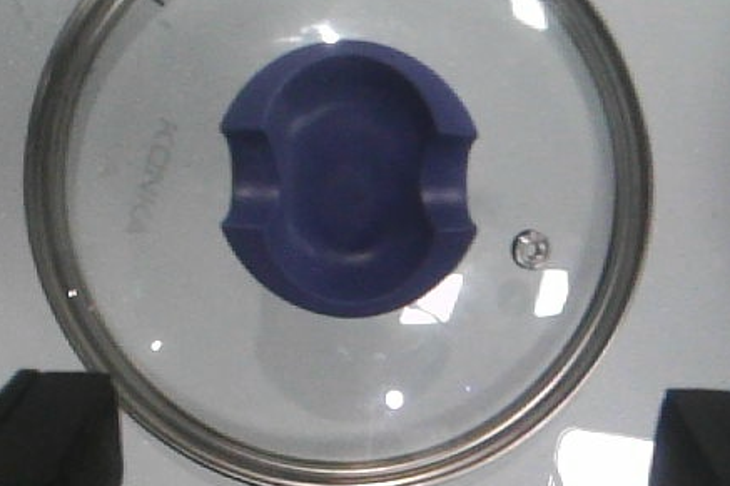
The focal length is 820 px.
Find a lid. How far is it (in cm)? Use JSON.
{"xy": [338, 186], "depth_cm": 18.8}
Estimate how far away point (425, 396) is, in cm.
24.0
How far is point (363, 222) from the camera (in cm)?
18.9
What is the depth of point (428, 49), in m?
0.238
